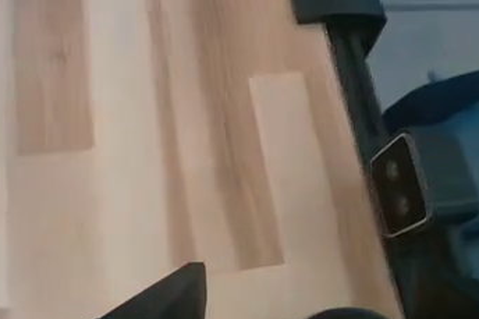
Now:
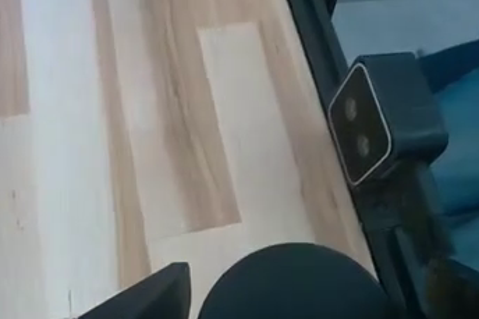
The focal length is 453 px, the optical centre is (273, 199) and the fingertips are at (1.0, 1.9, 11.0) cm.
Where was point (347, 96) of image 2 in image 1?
[388, 158]
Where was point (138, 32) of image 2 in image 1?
[194, 77]
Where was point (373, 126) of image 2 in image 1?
[412, 188]
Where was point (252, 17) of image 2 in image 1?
[299, 67]
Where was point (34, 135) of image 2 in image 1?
[99, 170]
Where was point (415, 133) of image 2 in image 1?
[452, 201]
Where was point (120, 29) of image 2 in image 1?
[177, 74]
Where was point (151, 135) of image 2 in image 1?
[204, 175]
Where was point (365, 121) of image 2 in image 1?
[404, 183]
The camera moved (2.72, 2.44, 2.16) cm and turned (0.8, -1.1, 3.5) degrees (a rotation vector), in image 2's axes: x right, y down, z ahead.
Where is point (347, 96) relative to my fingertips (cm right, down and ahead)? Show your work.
Same point in image 1: (388, 158)
Lens distortion: small
Corrected for the turn = (388, 158) rotated by (-0.8, 1.1, -3.5) degrees = (395, 157)
Shift in y = 157 - 96 = 61 px
Pixels from centre = 157 - 199 = -42 px
Depth = (focal length * move down - pixels from centre * move ahead) / shift = (453 * 2.44 - (-42) * 2.16) / 61 = (1105.32 - (-90.72)) / 61 = 1196.04 / 61 = 19.6 cm
Right of the camera = (x - centre x) * depth / focal length = (347 - 273) * 19.6 / 453 = 3.2 cm
Down from the camera = (y - centre y) * depth / focal length = (96 - 199) * 19.6 / 453 = -4.5 cm
From the fingertips = (right, down, depth) - fingertips = (3.2, -4.5, 19.6) - (1.0, 1.9, 11.0) = (2.2, -6.4, 8.6) cm
Between the fingers? no
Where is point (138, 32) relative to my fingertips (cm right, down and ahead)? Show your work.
Same point in image 1: (194, 77)
Lens distortion: small
Corrected for the turn = (194, 77) rotated by (-0.8, 1.1, -3.5) degrees = (196, 89)
Shift in x = 196 - 138 = 58 px
Pixels from centre = 196 - 273 = -77 px
Depth = (focal length * move right - pixels from centre * move ahead) / shift = (453 * 2.72 - (-77) * 2.16) / 58 = (1232.16 - (-166.32)) / 58 = 1398.48 / 58 = 24.1 cm
Right of the camera = (x - centre x) * depth / focal length = (138 - 273) * 24.1 / 453 = -7.2 cm
Down from the camera = (y - centre y) * depth / focal length = (32 - 199) * 24.1 / 453 = -8.9 cm
From the fingertips = (right, down, depth) - fingertips = (-7.2, -8.9, 24.1) - (1.0, 1.9, 11.0) = (-8.2, -10.8, 13.1) cm
Between the fingers? no
